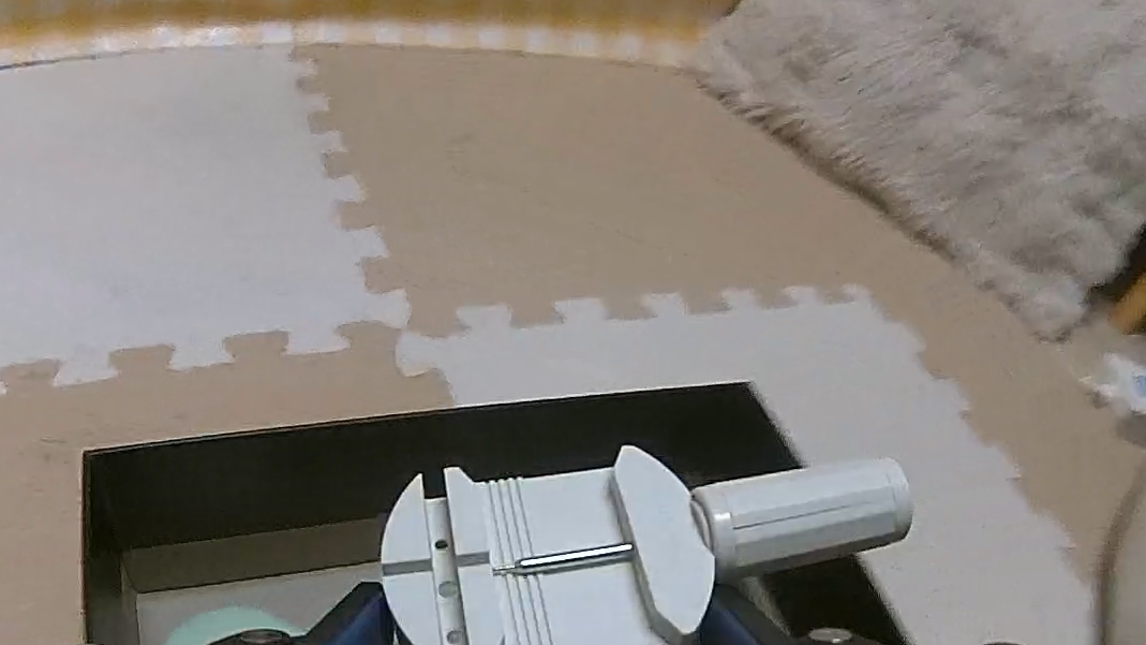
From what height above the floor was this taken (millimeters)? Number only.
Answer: 223
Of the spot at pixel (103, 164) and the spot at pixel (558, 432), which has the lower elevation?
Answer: spot at pixel (103, 164)
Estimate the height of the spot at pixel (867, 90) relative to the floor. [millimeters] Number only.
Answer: 76
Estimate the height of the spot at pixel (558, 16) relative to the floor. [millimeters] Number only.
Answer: 32
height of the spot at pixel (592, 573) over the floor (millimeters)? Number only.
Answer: 113
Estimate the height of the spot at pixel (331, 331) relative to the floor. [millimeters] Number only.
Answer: 0
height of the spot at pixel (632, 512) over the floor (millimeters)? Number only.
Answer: 117
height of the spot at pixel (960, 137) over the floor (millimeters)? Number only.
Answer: 86
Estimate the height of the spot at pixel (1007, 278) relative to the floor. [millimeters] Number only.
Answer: 18
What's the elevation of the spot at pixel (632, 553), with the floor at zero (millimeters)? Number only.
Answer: 116
